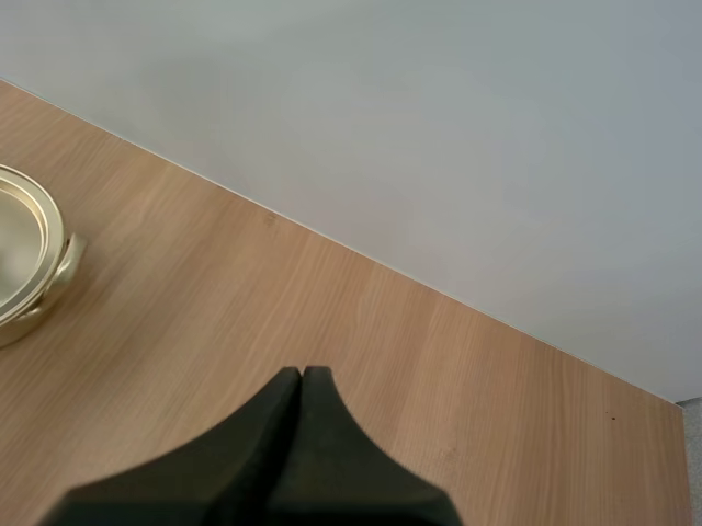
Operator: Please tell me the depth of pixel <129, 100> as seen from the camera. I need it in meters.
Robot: Roughly 0.428 metres.
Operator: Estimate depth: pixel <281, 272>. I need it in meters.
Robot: Roughly 0.459 metres.
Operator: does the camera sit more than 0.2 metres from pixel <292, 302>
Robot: Yes.
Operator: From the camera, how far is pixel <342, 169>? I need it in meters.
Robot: Roughly 0.397 metres.
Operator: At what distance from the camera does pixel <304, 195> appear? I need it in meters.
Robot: Roughly 0.447 metres.
